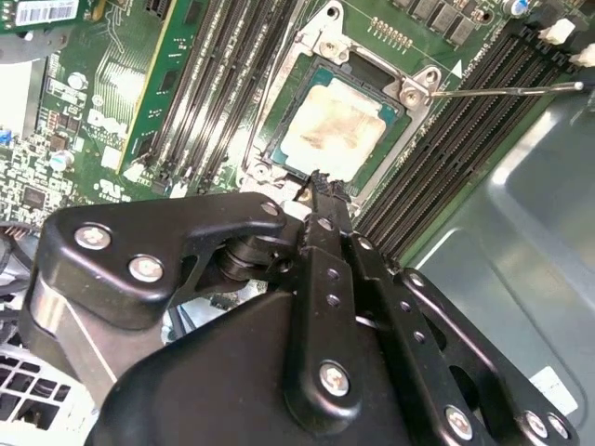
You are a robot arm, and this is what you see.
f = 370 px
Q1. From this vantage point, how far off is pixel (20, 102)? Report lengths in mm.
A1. About 172 millimeters

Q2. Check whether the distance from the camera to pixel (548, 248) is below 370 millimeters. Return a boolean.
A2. True

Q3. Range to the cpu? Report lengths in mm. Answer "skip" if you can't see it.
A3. About 185 millimeters

